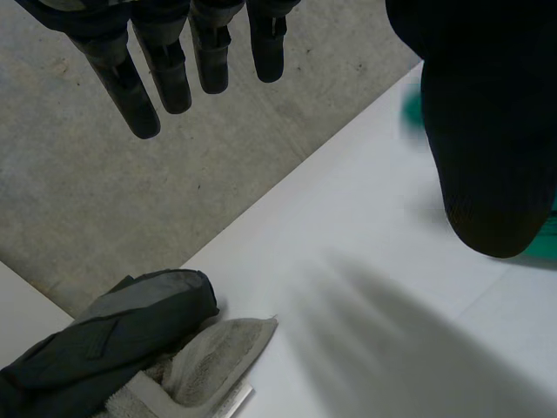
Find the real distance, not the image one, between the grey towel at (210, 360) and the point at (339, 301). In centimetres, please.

13.6 centimetres

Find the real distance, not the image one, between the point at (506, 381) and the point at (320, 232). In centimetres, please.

25.9 centimetres

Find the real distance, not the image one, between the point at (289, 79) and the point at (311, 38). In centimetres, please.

9.1 centimetres

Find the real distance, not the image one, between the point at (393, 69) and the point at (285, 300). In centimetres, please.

61.1 centimetres

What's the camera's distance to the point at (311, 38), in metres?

0.681 metres

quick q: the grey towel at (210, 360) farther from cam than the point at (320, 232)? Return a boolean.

false

